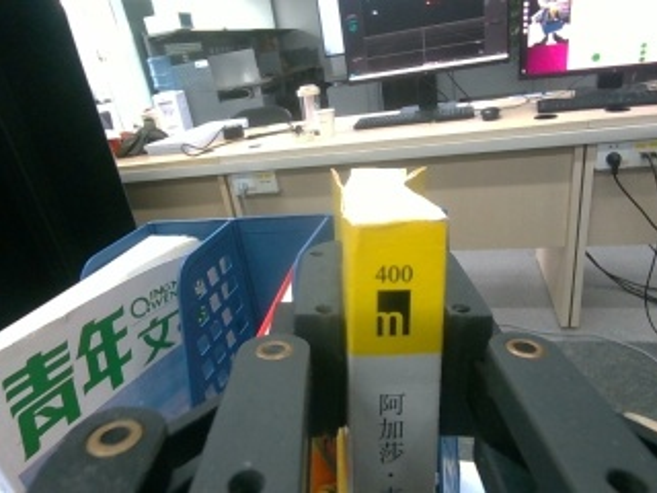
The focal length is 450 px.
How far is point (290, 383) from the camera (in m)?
0.06
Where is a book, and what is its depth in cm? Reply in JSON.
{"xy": [387, 374], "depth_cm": 7.6}
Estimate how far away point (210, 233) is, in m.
0.37
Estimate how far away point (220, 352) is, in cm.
33.7
